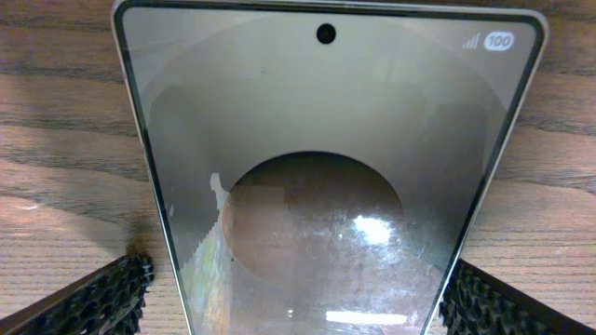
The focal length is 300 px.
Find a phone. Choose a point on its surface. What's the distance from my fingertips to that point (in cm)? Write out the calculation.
Where the fingertips would meet: at (297, 275), depth ≈ 9.5 cm
Phone: at (326, 110), depth ≈ 6.0 cm
Ahead = object depth − fingertip depth = 6.0 − 9.5 = -3.5 cm
Right of the fingertips ≈ 0.6 cm
Down from the fingertips ≈ -4.5 cm
Straight-line distance = √(ahead² + right² + down²) = √((-3.5)² + 0.6² + (-4.5)²) = 5.7 cm
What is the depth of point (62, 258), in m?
0.094
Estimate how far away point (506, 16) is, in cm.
5.1
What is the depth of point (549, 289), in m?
0.100
